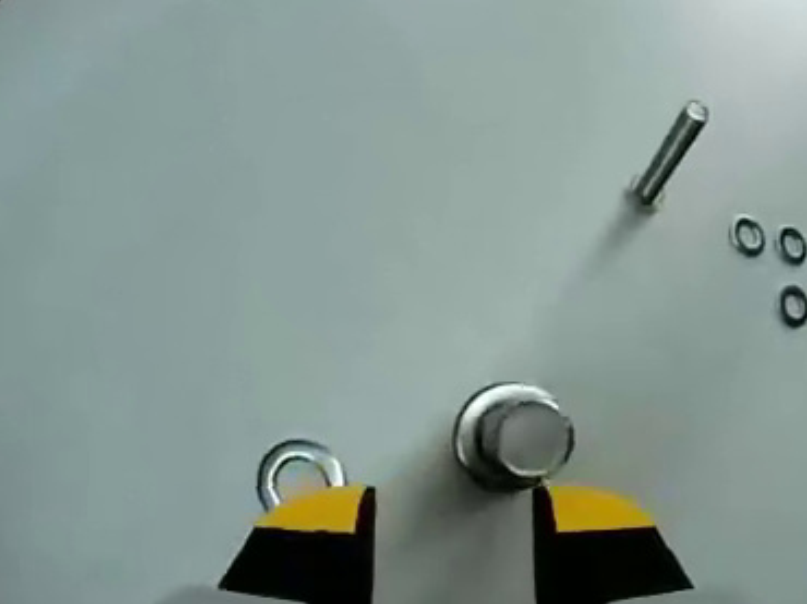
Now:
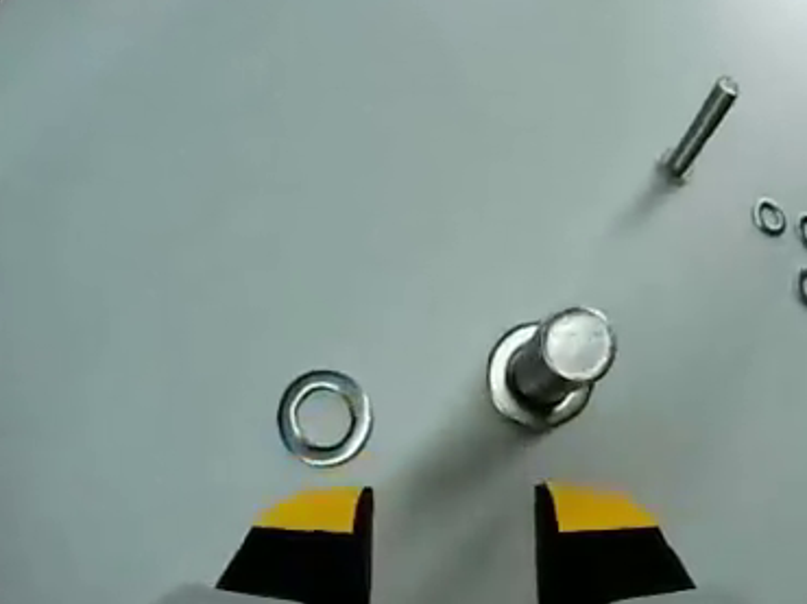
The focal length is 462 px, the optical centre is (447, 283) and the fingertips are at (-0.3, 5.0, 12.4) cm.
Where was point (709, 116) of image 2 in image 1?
[677, 142]
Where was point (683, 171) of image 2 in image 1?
[653, 198]
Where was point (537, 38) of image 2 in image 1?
[495, 57]
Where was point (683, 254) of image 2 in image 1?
[657, 286]
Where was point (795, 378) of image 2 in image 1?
[779, 400]
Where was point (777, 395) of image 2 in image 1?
[761, 420]
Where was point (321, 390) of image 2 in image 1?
[296, 460]
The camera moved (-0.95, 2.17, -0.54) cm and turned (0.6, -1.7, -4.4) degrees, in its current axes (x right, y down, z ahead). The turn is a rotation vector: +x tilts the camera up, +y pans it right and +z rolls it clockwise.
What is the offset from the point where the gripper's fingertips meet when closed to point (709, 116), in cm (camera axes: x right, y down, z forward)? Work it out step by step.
In image 1: (677, 142)
Lens distortion: too large to triangulate
Depth ≈ 14.4 cm
Right of the camera ≈ 9.8 cm
Down from the camera ≈ -6.2 cm
From the fingertips = (right, down, depth) - fingertips = (9.8, -6.2, 14.4) - (-0.3, 5.0, 12.4) = (10.1, -11.2, 2.0) cm
Would closing now pinch that exact spot? no
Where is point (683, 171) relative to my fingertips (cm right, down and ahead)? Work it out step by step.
In image 1: (653, 198)
Lens distortion: too large to triangulate
Depth ≈ 18.0 cm
Right of the camera ≈ 10.4 cm
Down from the camera ≈ -5.0 cm
From the fingertips = (right, down, depth) - fingertips = (10.4, -5.0, 18.0) - (-0.3, 5.0, 12.4) = (10.7, -10.0, 5.6) cm
Would closing now pinch that exact spot? no
